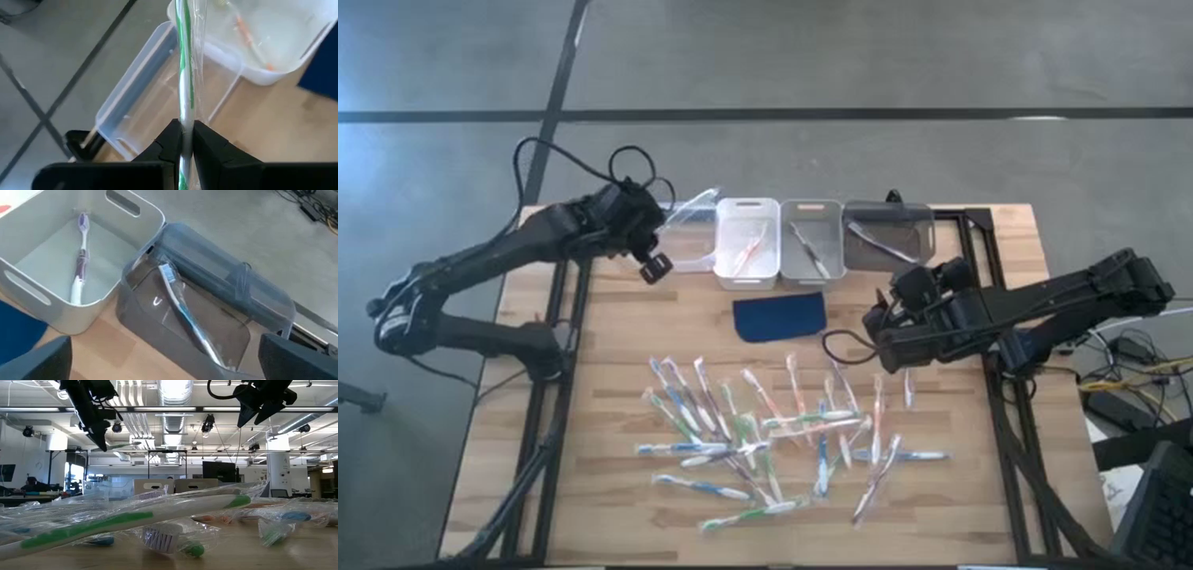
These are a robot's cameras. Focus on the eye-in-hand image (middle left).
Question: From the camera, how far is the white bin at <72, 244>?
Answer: 403 millimetres.

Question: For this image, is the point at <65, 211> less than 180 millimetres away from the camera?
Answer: No.

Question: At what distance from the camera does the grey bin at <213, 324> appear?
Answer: 410 millimetres.

